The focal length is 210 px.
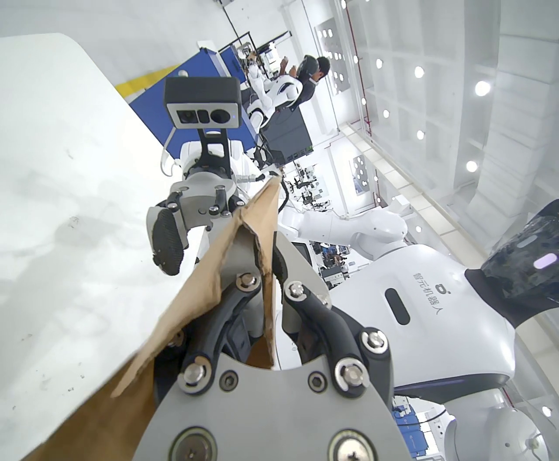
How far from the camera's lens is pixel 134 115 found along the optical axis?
576 millimetres

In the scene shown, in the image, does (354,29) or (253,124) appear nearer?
(253,124)

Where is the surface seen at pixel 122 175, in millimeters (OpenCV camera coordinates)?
(-350, -142, 476)

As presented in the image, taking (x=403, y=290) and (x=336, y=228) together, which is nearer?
(x=403, y=290)

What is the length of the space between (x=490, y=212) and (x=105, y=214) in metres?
5.277

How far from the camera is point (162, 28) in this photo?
2595 mm

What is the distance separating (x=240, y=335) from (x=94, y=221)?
0.441 metres

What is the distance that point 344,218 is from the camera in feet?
1.958

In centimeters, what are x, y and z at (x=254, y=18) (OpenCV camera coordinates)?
(-43.0, -527.2, 473.9)

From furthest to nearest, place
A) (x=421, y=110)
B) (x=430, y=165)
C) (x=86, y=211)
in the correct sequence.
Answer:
1. (x=430, y=165)
2. (x=421, y=110)
3. (x=86, y=211)

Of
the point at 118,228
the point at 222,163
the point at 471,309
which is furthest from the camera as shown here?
the point at 118,228

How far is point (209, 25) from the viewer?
4.391 metres

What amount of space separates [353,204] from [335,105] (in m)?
3.136

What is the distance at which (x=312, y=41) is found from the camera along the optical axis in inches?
204.48

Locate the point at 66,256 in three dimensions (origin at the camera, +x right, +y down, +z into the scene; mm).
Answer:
(-329, 33, 316)

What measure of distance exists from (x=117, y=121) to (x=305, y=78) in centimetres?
227.0

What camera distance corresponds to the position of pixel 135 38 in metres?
1.969

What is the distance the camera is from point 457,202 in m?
4.359

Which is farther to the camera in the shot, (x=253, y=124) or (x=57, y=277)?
(x=253, y=124)

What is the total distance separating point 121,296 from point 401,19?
6.122m

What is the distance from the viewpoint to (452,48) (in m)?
2.981

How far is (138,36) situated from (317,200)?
17.565 ft

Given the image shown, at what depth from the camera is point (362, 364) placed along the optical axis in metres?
0.060
